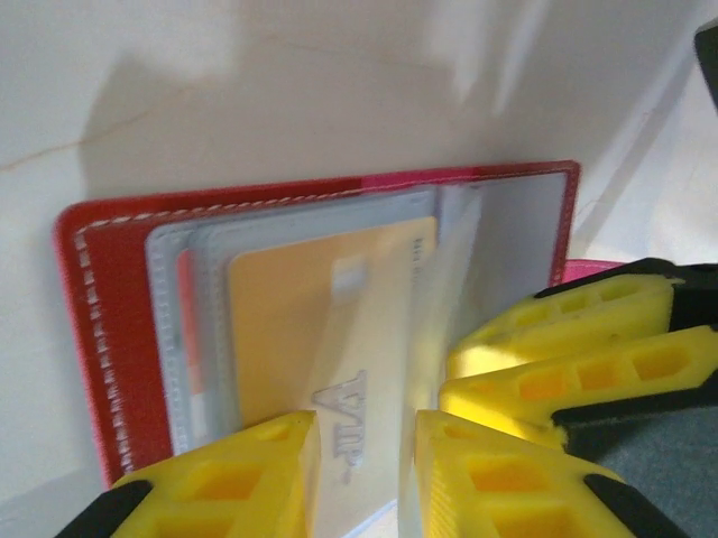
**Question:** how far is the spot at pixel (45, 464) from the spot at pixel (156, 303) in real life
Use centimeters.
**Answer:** about 3.3 cm

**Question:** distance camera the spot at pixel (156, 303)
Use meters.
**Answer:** about 0.076 m

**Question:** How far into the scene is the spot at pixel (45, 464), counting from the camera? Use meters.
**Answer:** about 0.075 m

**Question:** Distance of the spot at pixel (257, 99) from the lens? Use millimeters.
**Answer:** about 81 mm

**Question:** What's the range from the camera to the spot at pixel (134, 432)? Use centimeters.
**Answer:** about 8.0 cm

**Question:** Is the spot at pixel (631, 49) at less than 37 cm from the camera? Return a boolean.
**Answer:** true

